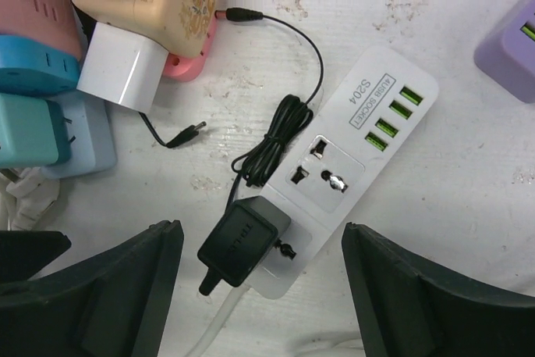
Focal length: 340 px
Carrying the black plug seen at (240, 241) to the teal USB adapter seen at (13, 129) means a horizontal move to the left in the frame.
direction to move the white power strip seen at (346, 149) to reach the teal USB adapter seen at (13, 129), left or right: left
The answer for where the black plug seen at (240, 241) is vertically in the image relative to the teal USB adapter seen at (13, 129) is down.
Vertical direction in the photo, the black plug seen at (240, 241) to the white power strip seen at (346, 149): up.
